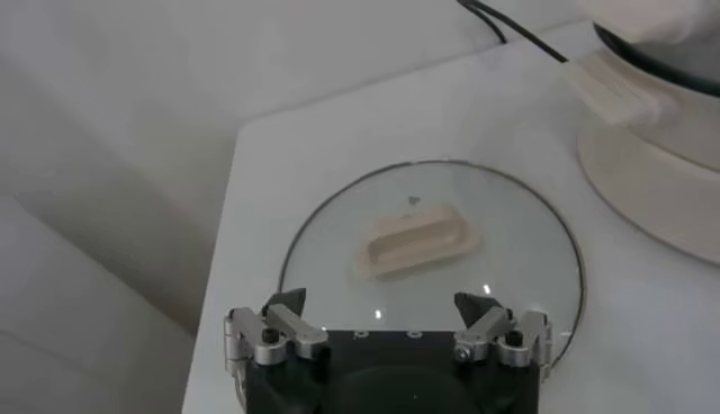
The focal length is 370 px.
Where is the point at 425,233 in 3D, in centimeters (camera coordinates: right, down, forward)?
(5.5, 1.7, 31.0)

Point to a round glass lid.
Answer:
(433,241)

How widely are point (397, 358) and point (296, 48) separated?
49.4cm

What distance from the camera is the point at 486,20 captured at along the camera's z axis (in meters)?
0.536

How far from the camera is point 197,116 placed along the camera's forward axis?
1.884ft

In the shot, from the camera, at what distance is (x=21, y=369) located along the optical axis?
0.454 m

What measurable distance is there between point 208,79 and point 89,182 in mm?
288

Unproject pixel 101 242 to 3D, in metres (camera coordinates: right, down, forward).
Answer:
(-0.500, 0.057, 0.712)

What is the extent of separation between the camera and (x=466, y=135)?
1.476 ft

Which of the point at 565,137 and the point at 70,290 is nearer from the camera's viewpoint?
the point at 565,137

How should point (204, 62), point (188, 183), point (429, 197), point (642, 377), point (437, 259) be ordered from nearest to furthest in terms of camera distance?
1. point (642, 377)
2. point (437, 259)
3. point (429, 197)
4. point (204, 62)
5. point (188, 183)

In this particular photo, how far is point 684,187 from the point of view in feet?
0.843

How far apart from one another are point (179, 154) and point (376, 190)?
0.376 metres

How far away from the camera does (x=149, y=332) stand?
2.150 feet

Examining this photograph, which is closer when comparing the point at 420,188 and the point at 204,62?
the point at 420,188

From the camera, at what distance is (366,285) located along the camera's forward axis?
13.64 inches

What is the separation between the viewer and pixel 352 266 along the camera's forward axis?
14.34 inches

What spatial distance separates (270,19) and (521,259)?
435 millimetres
